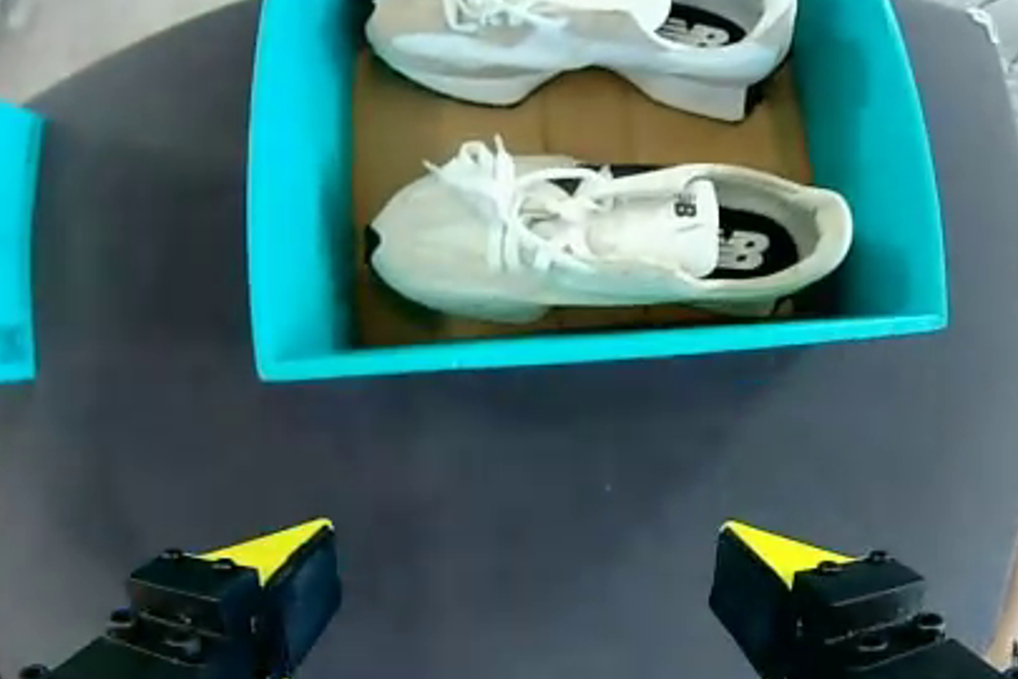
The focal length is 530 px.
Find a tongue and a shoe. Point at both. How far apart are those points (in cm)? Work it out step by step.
Tongue: pixel (669, 230), depth ~ 25.7 cm
Shoe: pixel (478, 28), depth ~ 28.1 cm
Gap in the image plane ~ 16.7 cm
Depth gap = 28.1 - 25.7 = 2.4 cm
Straight-line distance = sqrt(gap in the image plane**2 + depth gap**2) = sqrt(16.7**2 + 2.4**2) = 16.9 cm
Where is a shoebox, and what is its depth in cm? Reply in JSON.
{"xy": [345, 134], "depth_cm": 35.2}
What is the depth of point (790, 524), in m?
0.378
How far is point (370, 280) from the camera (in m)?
0.372
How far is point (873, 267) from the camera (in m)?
0.297
